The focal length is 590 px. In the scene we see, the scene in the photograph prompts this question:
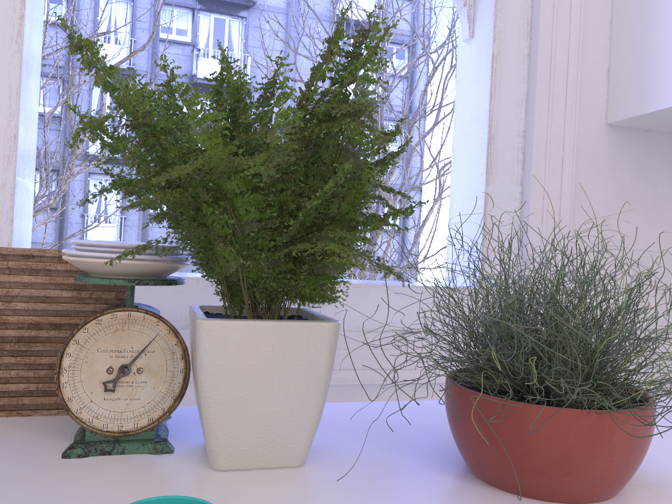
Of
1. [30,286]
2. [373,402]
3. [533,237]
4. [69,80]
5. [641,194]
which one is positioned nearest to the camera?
[30,286]

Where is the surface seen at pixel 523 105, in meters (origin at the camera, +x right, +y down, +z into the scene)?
(0.46, -0.36, 1.46)

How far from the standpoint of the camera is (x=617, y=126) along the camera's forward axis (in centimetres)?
150

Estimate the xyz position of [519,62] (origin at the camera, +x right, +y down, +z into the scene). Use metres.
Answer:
(0.45, -0.47, 1.46)

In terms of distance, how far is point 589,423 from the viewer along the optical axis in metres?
0.59

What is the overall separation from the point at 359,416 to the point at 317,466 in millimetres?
232

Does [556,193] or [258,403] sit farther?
[556,193]

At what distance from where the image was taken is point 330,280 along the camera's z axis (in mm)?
750

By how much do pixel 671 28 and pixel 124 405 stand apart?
4.45 ft

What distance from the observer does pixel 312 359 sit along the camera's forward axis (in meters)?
0.67

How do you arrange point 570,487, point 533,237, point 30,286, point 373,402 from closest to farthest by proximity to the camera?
point 570,487 < point 30,286 < point 373,402 < point 533,237

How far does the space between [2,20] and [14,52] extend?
6cm

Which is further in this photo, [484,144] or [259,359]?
[484,144]

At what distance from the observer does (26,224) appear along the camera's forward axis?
1.25 meters

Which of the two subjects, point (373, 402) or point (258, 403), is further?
point (373, 402)

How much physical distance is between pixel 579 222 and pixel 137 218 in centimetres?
353

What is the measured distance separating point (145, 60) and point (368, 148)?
13.6ft

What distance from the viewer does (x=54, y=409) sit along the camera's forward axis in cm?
84

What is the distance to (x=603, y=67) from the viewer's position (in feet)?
4.89

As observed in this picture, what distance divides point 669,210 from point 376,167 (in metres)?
1.23

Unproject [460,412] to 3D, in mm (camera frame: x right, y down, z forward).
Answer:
(141, 182, 669)

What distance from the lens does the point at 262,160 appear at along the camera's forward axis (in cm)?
57

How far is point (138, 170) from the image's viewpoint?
68 cm
